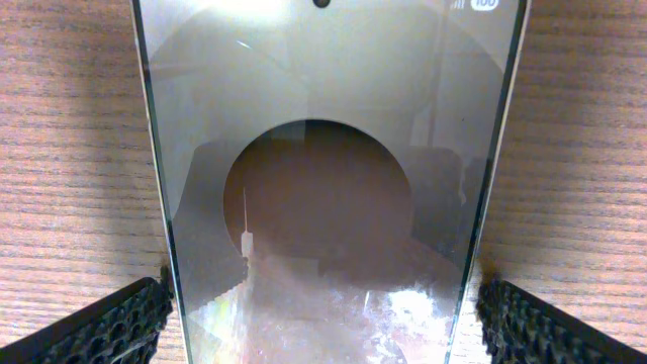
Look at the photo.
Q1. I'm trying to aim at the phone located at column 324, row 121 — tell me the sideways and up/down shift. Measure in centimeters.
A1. 0.0 right, 5.2 up

